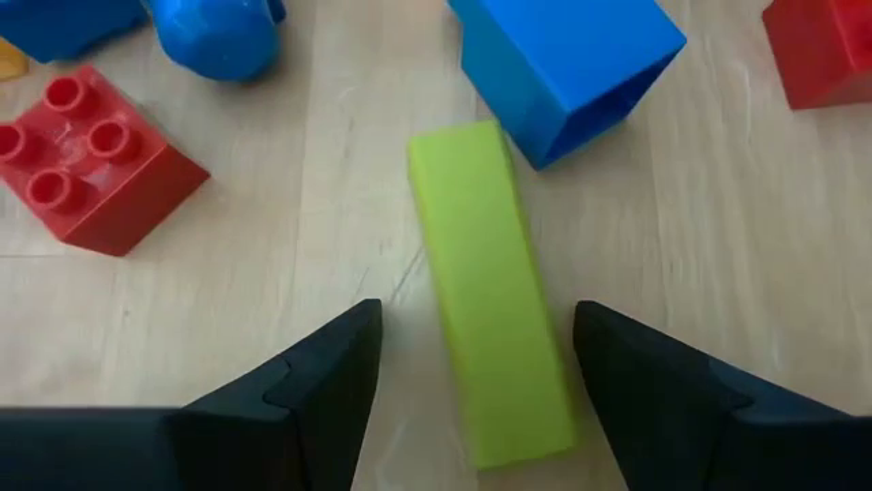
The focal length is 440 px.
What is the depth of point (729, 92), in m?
0.12
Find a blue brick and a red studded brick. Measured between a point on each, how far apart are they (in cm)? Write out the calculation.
Blue brick: at (566, 62), depth ≈ 9.0 cm
Red studded brick: at (94, 162), depth ≈ 9.9 cm
Offset across the image ≈ 10.6 cm
Depth offset = 9.9 − 9.0 = 0.9 cm
Total distance = √(offset across the image² + depth offset²) = √(10.6² + 0.9²) = 10.6 cm
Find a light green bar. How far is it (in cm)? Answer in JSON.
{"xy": [492, 300], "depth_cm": 9.6}
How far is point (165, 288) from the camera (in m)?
0.11
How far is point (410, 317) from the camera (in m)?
0.11
